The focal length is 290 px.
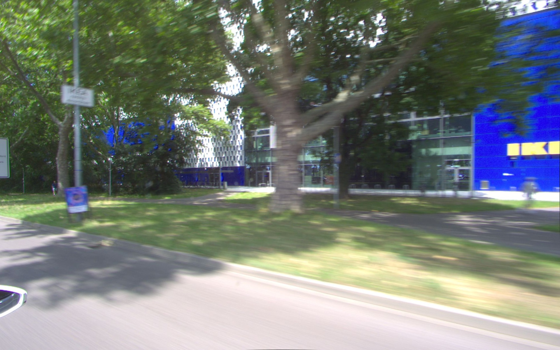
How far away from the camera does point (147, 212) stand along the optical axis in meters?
12.1

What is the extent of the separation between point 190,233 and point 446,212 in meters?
12.9

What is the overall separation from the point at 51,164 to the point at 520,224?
178 feet

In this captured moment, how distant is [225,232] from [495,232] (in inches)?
315

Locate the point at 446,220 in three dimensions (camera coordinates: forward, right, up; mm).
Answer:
(11684, 6801, -1552)

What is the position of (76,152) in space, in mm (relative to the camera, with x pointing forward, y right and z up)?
(47814, -34049, 4550)

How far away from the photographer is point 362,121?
2385cm

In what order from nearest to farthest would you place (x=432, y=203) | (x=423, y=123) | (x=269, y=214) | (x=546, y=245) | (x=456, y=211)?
1. (x=546, y=245)
2. (x=269, y=214)
3. (x=456, y=211)
4. (x=432, y=203)
5. (x=423, y=123)

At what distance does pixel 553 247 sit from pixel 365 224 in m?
4.45

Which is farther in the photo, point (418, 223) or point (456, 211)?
point (456, 211)

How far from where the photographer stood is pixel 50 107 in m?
19.9

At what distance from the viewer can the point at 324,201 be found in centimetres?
2060

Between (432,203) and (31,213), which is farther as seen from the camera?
(432,203)

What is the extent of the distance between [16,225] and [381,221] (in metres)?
13.3

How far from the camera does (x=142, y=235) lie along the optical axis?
723 cm

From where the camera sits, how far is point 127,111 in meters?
17.1

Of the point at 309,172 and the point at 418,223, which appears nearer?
the point at 418,223

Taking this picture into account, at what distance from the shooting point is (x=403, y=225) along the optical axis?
10045 mm

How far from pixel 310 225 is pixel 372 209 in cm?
814

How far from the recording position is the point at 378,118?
21.0 m

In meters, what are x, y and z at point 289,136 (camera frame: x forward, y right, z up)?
(10.22, 0.31, 1.52)

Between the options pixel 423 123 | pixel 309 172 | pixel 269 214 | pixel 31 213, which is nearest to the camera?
pixel 269 214

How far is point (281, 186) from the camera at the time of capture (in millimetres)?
10272
